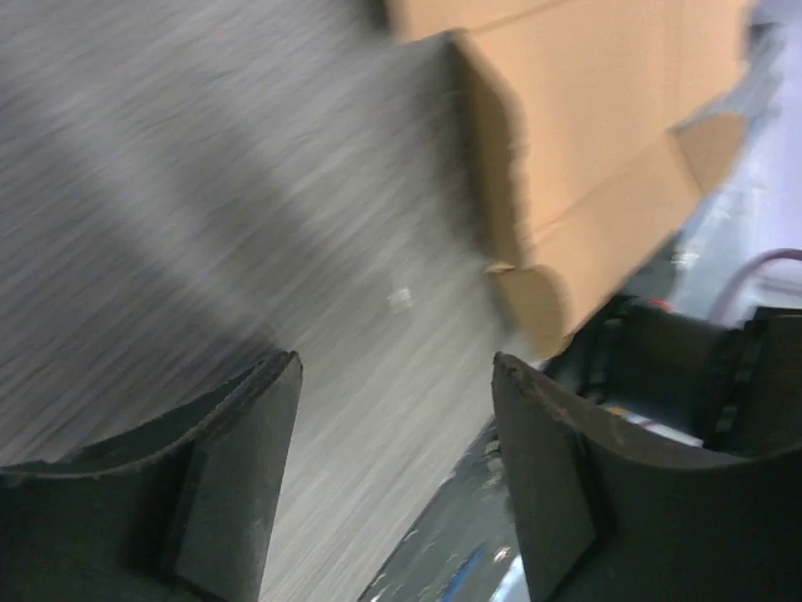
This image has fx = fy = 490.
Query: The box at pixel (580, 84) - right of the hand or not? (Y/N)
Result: Y.
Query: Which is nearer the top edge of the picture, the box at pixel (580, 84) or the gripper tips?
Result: The box at pixel (580, 84).
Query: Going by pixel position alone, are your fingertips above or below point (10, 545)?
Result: Above.
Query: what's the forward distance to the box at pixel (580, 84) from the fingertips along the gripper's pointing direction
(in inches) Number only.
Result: 5.5
